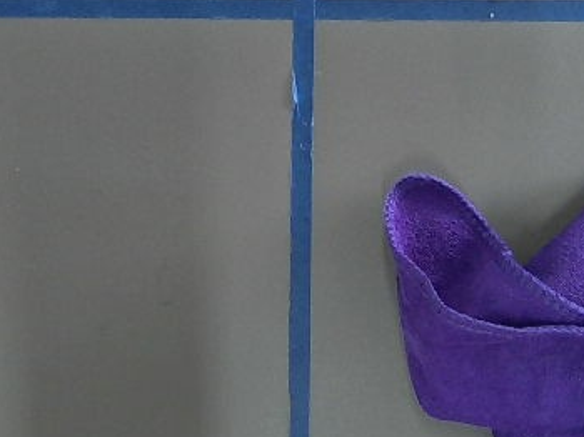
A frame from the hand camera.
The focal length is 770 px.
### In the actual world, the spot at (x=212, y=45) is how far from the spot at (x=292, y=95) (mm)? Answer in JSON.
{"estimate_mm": 44}

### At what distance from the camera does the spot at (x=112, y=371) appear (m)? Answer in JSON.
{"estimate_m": 0.368}

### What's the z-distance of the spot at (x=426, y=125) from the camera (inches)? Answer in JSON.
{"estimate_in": 14.0}

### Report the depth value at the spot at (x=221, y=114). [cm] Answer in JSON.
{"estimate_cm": 35.9}

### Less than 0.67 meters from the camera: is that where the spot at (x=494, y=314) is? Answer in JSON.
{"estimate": true}

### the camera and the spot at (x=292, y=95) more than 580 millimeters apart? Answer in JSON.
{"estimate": false}

